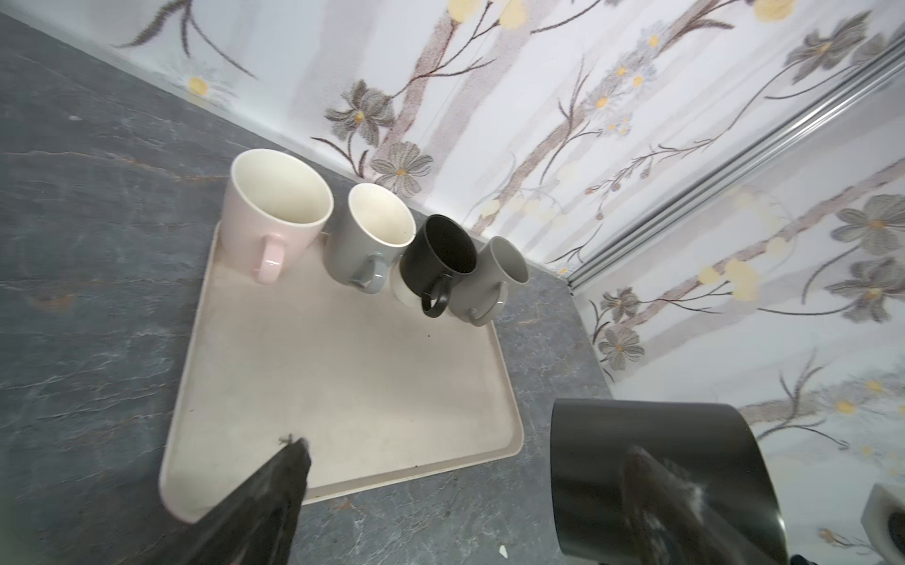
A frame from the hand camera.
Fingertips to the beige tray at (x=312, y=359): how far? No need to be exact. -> ~26 cm
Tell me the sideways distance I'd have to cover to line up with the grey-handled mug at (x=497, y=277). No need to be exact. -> 5 cm to the right
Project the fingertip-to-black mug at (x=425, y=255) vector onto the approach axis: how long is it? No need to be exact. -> ~28 cm
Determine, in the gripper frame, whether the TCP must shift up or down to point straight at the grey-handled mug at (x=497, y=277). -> down
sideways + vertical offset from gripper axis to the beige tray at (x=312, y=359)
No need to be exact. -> 15 cm to the left, then 12 cm down
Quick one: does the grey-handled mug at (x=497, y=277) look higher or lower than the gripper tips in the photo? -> higher
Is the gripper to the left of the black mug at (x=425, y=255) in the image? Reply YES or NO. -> NO
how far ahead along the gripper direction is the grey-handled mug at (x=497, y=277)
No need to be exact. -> ~32 cm
